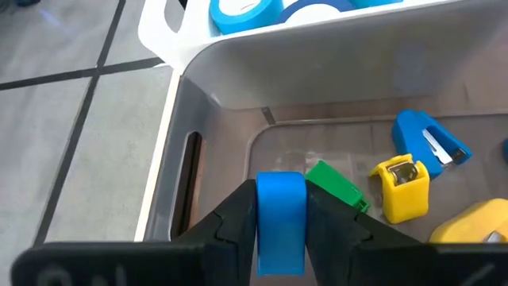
> Along the gripper's forward direction, how far do the fingertips have left to the blue mini stapler located at 422,138 in inches?
1.5 inches
> What is the Euclidean distance from the gripper fingertips to the tape located at 281,185 in inches?
0.8 inches
> Determine the lateral and vertical displacement of the end effector required to align it with the blue mini stapler located at 422,138 in the end effector's frame. Measure in inches.
right: 3.2 inches; up: 0.4 inches
